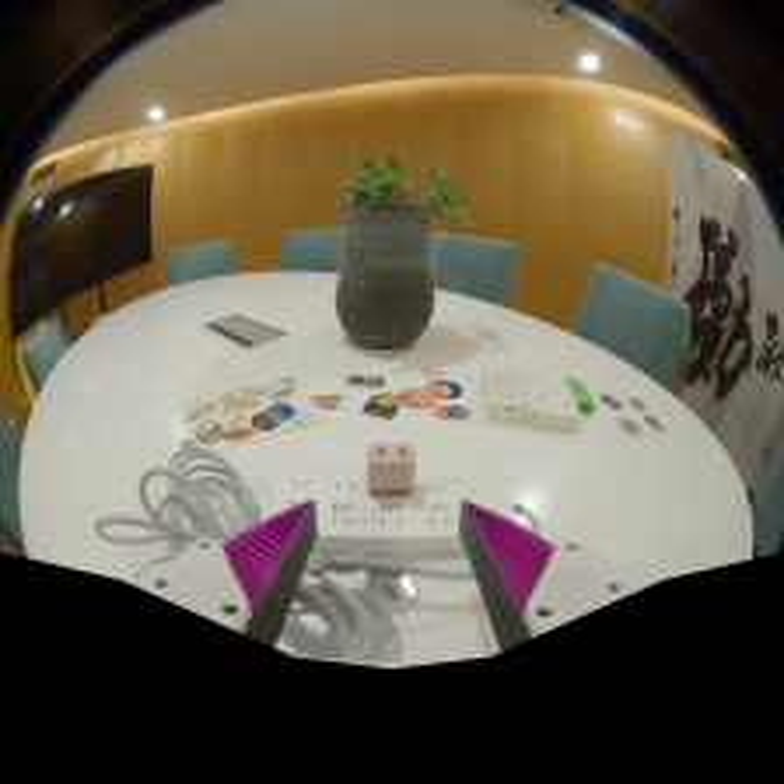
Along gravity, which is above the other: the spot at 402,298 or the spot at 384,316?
the spot at 402,298
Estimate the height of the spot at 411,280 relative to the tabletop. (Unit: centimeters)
14.5 centimetres
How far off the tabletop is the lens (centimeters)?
24.8 centimetres
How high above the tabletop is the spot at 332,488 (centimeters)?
3.1 centimetres
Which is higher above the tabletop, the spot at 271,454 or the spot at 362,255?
the spot at 362,255
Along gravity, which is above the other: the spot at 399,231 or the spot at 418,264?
the spot at 399,231
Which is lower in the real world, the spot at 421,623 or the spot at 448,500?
the spot at 421,623
